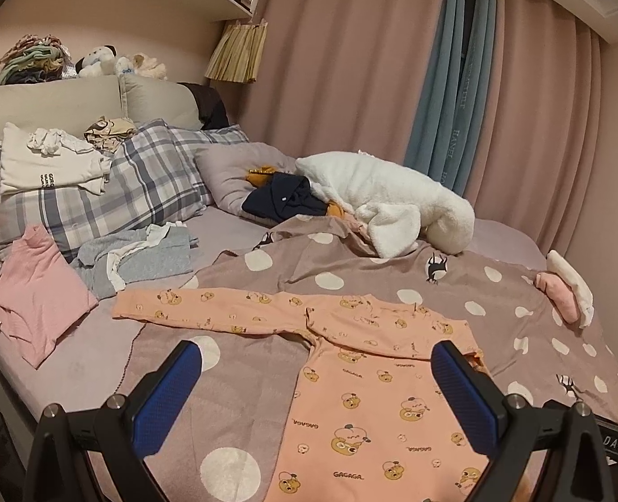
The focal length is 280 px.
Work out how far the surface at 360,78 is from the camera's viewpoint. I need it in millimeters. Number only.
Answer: 1248
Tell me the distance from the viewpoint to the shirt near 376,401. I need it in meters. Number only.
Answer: 0.318
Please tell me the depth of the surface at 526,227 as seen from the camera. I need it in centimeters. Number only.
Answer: 125.6
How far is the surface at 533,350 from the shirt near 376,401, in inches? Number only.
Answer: 18.0
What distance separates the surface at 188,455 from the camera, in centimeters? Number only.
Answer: 20.8
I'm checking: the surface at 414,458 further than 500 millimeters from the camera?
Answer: No
